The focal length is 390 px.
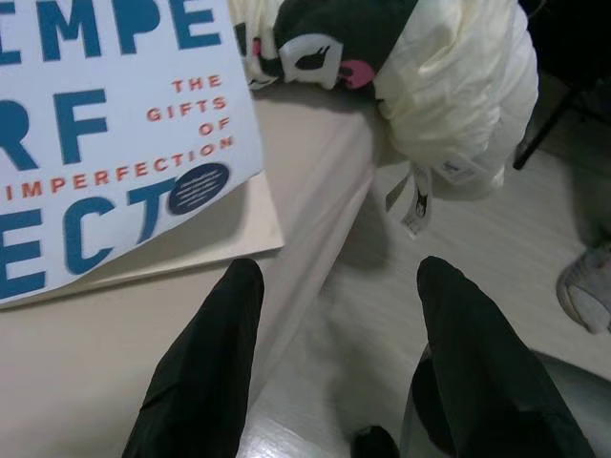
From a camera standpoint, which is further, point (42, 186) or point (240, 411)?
point (42, 186)

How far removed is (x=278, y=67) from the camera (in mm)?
299

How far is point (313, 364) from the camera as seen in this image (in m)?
0.696

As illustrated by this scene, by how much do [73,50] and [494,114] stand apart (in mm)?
309

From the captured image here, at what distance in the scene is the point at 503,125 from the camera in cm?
36.5

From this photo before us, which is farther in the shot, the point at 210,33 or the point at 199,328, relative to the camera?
the point at 210,33

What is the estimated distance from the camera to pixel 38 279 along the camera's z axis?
0.196 meters

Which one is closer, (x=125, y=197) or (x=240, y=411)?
(x=240, y=411)

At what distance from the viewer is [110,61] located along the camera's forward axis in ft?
0.753

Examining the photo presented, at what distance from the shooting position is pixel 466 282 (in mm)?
89

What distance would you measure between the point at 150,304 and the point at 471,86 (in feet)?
0.887

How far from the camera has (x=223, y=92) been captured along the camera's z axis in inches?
9.33

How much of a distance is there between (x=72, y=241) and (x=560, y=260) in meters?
1.032

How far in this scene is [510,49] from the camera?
11.84 inches

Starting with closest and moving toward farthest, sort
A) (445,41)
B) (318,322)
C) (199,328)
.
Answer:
(199,328) → (445,41) → (318,322)

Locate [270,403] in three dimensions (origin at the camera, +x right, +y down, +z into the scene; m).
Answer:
(-0.061, 0.293, 0.646)

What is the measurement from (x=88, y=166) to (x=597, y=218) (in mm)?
1198

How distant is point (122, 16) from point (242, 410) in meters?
0.251

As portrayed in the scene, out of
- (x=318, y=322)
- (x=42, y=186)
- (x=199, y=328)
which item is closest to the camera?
(x=199, y=328)

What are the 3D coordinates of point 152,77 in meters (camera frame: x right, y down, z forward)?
(-0.092, -0.089, 0.231)

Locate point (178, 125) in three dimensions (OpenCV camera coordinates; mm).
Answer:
(-75, -59, 226)

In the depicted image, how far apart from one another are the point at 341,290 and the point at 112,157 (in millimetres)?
635

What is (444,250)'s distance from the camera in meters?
0.888
